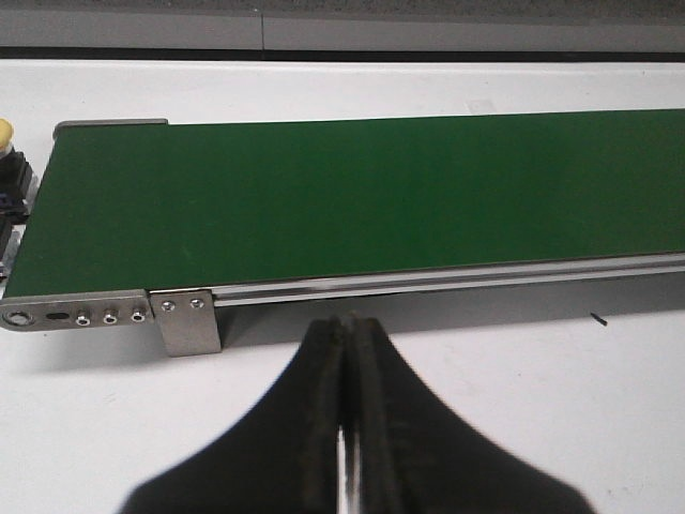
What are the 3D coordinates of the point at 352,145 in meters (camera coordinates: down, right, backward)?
(-0.066, 0.007, -0.393)

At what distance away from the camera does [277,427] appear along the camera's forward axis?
0.238 feet

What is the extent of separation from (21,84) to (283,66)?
0.857 feet

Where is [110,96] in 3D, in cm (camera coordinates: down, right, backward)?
(-13.5, -23.0, -52.3)

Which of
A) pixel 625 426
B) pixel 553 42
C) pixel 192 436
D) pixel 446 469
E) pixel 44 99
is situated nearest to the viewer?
pixel 446 469

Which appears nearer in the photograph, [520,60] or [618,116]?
[618,116]

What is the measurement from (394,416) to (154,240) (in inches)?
10.80

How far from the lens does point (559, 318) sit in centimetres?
38.8

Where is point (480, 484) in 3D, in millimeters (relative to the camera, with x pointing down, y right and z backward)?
(28, 15, -60)

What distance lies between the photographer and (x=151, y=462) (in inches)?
11.88

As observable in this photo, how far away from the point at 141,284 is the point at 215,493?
262 millimetres

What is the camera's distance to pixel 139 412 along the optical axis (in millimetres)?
320

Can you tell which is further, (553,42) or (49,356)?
(553,42)

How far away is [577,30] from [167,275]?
553 millimetres

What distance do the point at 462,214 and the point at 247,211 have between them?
143mm

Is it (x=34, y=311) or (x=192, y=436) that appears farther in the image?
(x=192, y=436)

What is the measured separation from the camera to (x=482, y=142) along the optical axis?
0.406 m

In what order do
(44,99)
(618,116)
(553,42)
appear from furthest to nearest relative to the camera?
(553,42)
(44,99)
(618,116)

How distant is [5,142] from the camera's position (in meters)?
0.366

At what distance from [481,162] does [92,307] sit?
27.6 cm

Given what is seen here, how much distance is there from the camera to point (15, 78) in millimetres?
531

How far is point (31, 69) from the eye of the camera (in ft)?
1.784

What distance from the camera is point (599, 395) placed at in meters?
0.349
